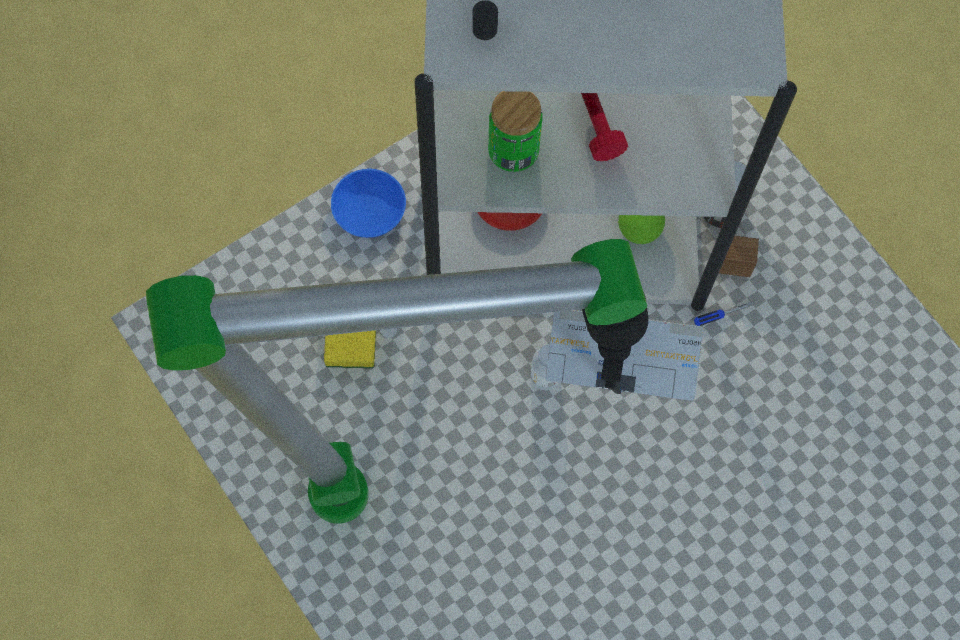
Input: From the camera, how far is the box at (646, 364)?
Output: About 1.76 metres
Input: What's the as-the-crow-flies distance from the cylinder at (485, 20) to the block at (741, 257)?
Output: About 0.74 metres
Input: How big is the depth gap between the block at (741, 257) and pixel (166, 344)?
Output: About 0.83 metres
